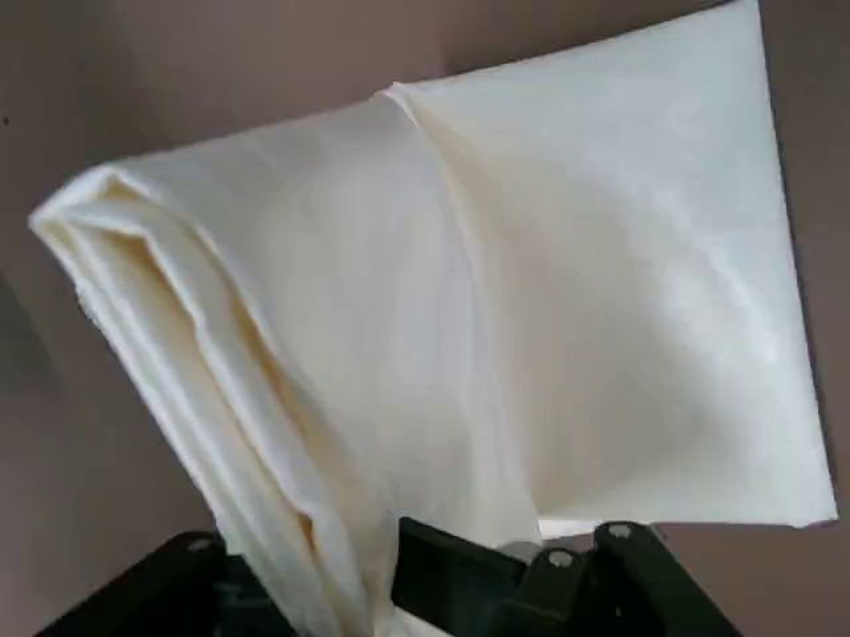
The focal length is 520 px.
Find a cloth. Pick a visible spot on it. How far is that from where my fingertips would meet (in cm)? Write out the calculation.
Where the fingertips would meet: at (398, 500), depth ~ 15.6 cm
Cloth: at (598, 267), depth ~ 25.7 cm
Forward = object depth - fingertip depth = 25.7 - 15.6 = 10.1 cm
Right of the fingertips ~ 9.4 cm
Down from the fingertips ~ -8.1 cm
Straight-line distance = sqrt(forward**2 + right**2 + down**2) = sqrt(10.1**2 + 9.4**2 + (-8.1)**2) = 16.0 cm
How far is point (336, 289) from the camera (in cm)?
13.4
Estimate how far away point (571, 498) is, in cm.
28.7
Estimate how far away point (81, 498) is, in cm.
37.2
